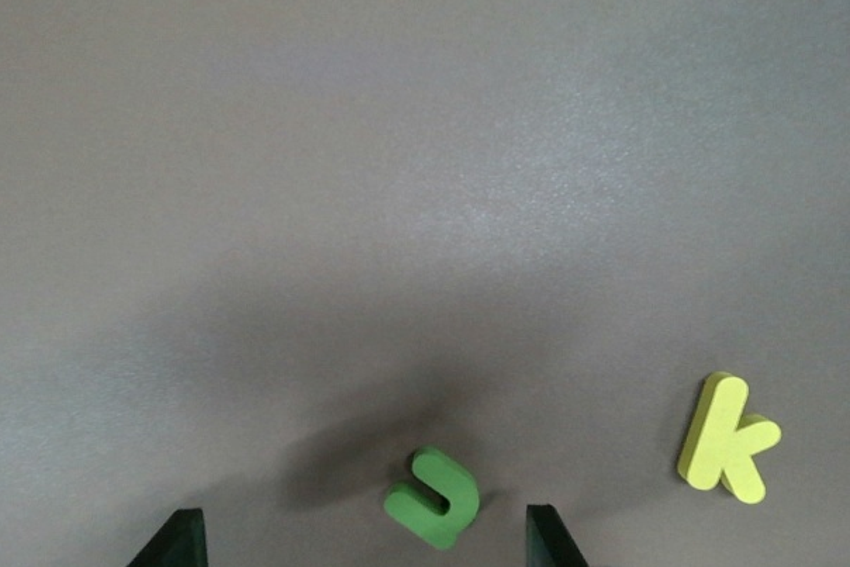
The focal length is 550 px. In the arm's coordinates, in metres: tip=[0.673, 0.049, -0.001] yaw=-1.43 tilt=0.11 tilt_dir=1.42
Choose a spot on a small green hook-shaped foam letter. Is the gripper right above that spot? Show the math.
Small green hook-shaped foam letter: pixel (435, 519)
Where the gripper would land: (369, 507)
Error right in the picture ~ 0.021 m
Error up in the picture ~ -0.002 m
Picture right, in the arm's axes = (cos(yaw), sin(yaw)) = (cos(-1.43), sin(-1.43)) = (0.140, -0.990)
Picture up, in the arm's axes = (-sin(yaw), cos(yaw)) = (0.990, 0.140)
Move = error right * picture right + error up * picture up = 0.021 * (0.140, -0.990) + (-0.002) * (0.990, 0.140) = (0.001, -0.021) m
Goal = tip + move = (0.673, 0.049) + (0.001, -0.021) = (0.674, 0.028) m
Length of the move = sqrt(0.001**2 + (-0.021)**2) = 0.021 m
Lined up (within 0.02 m)? 0.021 >= 0.02, so no
